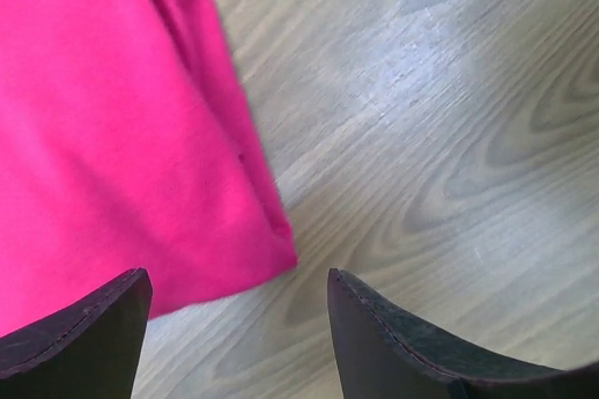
gripper to the pink cloth seen at <71, 143>: go left or go right?
(A) right (B) left
(B) left
Along the direction of approach, how far does the pink cloth seen at <71, 143> lie ahead of the tips?
(A) 3.3 centimetres (B) 6.3 centimetres (C) 12.2 centimetres
(B) 6.3 centimetres
